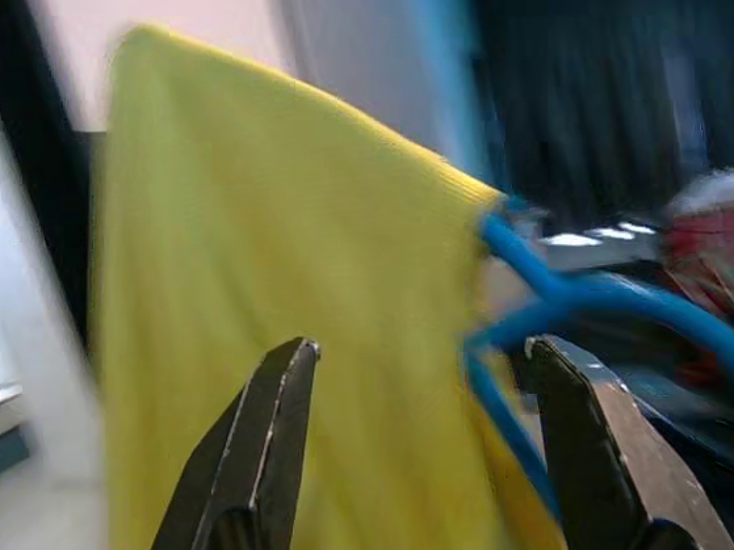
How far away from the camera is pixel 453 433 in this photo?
0.110 metres

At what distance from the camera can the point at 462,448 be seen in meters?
0.109

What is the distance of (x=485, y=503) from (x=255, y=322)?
74 millimetres

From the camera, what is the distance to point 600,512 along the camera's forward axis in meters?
0.074

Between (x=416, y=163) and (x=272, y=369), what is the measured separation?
5.7 centimetres

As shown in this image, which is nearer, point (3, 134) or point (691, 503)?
point (691, 503)

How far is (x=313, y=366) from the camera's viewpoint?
0.104 meters

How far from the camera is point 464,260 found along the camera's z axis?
0.110 m

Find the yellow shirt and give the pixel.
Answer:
(288, 235)

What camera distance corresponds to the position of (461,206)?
0.110 m

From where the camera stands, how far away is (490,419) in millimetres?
107

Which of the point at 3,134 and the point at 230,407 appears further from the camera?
the point at 3,134

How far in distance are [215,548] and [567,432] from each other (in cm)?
5.6

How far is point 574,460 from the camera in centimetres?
8.2

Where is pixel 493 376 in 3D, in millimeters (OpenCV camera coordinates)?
(26, 21, 108)

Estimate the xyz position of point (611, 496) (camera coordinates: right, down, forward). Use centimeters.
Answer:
(3.4, 3.1, 7.2)

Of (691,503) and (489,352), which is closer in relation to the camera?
(691,503)

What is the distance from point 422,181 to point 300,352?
0.155ft
